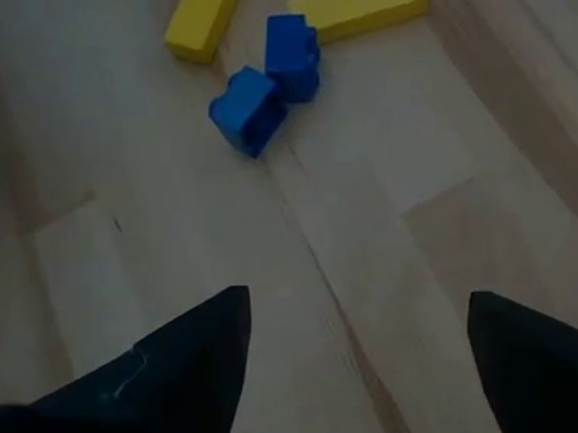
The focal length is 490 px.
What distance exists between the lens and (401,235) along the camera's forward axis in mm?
236

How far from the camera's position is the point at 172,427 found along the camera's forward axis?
0.065 metres

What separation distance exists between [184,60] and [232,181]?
0.081 meters

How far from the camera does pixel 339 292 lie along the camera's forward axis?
234 mm

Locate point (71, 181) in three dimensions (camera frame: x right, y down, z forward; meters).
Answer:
(-0.120, -0.020, 0.278)

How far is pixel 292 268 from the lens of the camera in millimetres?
242

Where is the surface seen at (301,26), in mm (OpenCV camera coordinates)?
(7, -93, 240)

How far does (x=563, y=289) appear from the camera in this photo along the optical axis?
0.215 m

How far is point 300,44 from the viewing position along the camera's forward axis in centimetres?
23.8

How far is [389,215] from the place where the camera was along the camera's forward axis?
0.786ft

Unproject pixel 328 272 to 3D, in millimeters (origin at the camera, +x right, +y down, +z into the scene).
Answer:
(20, 27, 238)

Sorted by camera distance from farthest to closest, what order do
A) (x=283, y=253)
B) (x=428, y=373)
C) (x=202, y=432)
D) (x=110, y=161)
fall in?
(x=110, y=161) > (x=283, y=253) > (x=428, y=373) > (x=202, y=432)

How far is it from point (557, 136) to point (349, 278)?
0.410ft

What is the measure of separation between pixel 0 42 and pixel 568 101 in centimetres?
33.1

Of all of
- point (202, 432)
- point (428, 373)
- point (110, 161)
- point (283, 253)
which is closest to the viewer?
point (202, 432)

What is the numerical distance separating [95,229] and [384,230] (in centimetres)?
15.3

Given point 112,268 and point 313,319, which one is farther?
point 112,268

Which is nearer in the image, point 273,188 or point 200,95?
point 273,188

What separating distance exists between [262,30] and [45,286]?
183 mm

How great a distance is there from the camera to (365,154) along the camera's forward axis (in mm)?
250

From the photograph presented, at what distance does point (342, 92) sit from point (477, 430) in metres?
0.177

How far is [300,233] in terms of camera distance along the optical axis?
0.246 meters

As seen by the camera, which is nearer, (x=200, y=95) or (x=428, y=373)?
(x=428, y=373)
